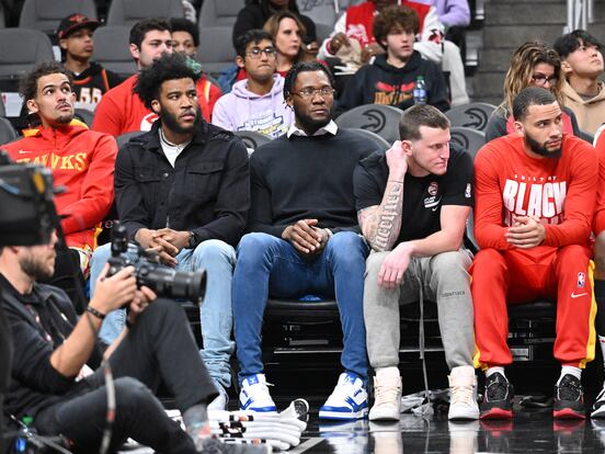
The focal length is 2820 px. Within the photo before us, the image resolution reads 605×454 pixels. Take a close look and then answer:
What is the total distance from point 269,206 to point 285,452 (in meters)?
3.34

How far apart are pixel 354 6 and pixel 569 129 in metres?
7.01

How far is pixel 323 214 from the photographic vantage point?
13.6 metres

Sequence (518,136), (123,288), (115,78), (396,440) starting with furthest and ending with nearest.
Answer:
(115,78) → (518,136) → (396,440) → (123,288)

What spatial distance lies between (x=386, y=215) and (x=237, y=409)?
115 cm

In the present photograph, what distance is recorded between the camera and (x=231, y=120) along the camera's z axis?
16.3 metres

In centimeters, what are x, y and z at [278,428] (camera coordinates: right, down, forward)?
(-9, 76, 1066)

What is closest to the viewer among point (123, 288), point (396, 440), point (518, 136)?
point (123, 288)

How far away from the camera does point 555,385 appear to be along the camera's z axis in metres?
13.0

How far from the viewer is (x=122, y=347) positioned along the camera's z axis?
9.19 m

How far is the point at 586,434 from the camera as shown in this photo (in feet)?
36.6

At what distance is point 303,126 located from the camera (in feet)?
45.7

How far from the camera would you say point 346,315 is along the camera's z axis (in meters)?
12.6

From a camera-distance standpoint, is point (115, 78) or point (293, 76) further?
point (115, 78)

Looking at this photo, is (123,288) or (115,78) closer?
(123,288)

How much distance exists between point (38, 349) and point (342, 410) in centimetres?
373

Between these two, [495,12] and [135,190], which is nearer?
[135,190]

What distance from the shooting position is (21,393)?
8872 millimetres

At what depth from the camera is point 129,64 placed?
20.8m

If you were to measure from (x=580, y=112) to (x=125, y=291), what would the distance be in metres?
7.47

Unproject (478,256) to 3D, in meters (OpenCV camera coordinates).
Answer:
(0.79, 0.13, 12.67)

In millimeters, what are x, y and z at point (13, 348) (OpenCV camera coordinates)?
(-881, 369, 8599)

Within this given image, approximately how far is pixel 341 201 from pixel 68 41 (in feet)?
19.5
